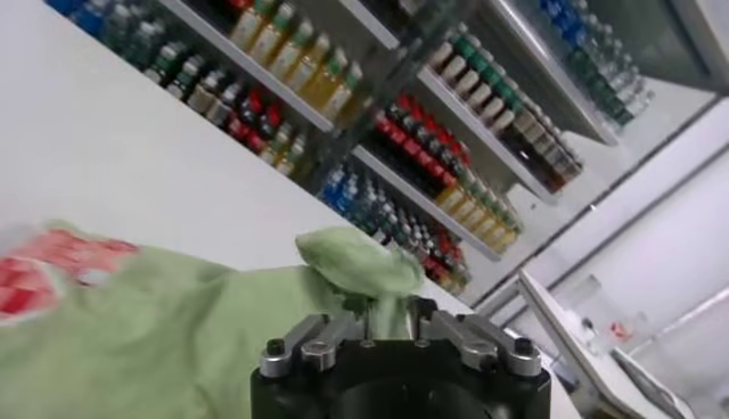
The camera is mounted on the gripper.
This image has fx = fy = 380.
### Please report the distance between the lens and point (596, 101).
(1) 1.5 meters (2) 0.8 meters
(1) 1.5 meters

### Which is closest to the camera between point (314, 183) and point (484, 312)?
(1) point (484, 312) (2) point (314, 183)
(2) point (314, 183)

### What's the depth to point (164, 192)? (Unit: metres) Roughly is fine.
0.3 meters

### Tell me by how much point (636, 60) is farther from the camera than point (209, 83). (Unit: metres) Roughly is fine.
0.3 meters

